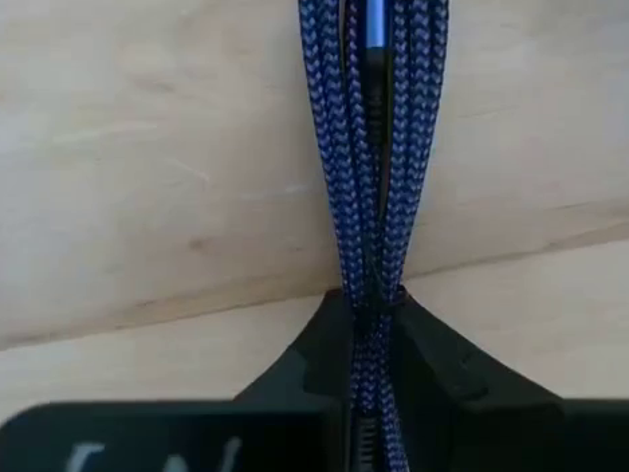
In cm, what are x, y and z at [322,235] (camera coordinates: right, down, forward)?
(0.2, 0.0, 9.5)

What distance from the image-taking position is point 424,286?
9.6 cm

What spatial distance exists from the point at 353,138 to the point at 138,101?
0.146ft

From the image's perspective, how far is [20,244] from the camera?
0.10m

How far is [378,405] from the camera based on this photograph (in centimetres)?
10.3

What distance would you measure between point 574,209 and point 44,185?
0.11 m

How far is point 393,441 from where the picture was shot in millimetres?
105

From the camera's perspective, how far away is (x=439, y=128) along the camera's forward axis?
3.51 inches

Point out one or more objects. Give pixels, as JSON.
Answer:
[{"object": "blue braided cable", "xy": [368, 144]}]

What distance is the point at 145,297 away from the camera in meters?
0.10

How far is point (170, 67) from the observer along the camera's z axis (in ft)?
0.29

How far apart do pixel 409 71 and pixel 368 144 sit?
16 mm

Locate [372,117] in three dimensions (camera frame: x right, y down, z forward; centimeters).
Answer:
(1.2, -2.4, 8.8)

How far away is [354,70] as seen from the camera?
8.6 cm

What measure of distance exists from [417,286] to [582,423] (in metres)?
0.06
